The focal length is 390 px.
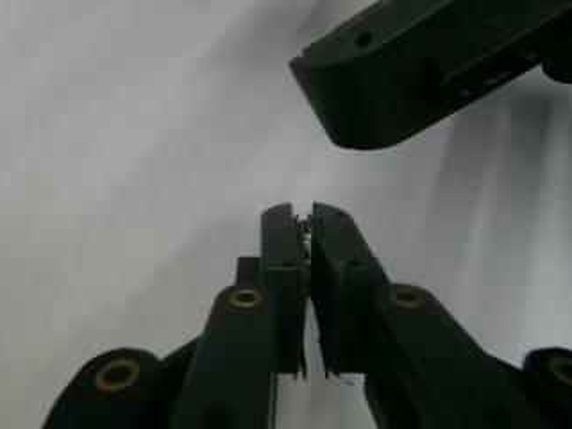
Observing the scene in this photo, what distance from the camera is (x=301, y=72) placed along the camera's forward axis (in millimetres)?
63

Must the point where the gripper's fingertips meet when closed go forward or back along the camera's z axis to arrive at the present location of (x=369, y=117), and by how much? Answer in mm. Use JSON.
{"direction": "back", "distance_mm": 53}

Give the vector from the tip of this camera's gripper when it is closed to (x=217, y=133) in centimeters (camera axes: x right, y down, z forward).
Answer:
(-2.6, -3.4, 1.7)

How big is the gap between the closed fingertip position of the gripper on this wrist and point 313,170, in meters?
0.03

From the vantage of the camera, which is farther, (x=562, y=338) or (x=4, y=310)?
(x=562, y=338)

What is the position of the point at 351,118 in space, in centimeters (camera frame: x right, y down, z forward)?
(1.0, -1.5, 6.1)

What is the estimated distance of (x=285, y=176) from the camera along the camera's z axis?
12.8 cm

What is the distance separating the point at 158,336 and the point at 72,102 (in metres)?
0.08

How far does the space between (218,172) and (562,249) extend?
120mm

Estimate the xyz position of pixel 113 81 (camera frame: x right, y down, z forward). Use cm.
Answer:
(-6.0, -4.7, 13.1)

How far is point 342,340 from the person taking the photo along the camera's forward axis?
0.227 ft

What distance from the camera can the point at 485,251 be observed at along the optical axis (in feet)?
0.43

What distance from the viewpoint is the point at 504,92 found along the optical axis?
17.3 cm

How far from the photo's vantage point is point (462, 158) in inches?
5.85

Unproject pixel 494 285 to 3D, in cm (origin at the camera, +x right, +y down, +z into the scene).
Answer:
(6.5, 2.2, 12.6)

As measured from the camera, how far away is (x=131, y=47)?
0.14 m

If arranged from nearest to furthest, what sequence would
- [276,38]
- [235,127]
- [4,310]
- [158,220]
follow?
[4,310], [158,220], [235,127], [276,38]

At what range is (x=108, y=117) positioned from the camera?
0.12m

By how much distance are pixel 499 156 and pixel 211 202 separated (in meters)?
0.11

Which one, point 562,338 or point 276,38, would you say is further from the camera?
point 276,38

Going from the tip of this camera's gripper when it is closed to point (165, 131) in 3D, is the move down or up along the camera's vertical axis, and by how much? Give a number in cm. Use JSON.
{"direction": "up", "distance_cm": 3.4}

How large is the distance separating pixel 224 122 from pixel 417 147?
71 mm

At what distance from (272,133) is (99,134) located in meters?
0.06

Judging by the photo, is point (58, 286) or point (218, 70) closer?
point (58, 286)

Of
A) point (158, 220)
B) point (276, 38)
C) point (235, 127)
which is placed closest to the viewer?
point (158, 220)

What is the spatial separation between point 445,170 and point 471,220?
2.0cm

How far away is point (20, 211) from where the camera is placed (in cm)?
10.2
